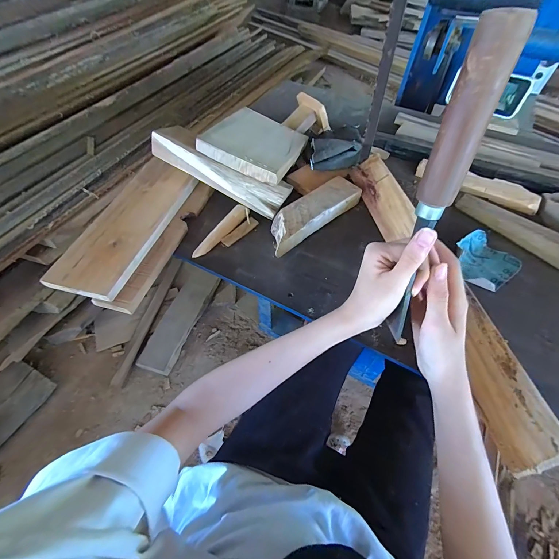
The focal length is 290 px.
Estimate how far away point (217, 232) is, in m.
0.449
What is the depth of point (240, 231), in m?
0.466
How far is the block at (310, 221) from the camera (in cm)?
46.8
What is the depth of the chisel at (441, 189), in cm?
23.8
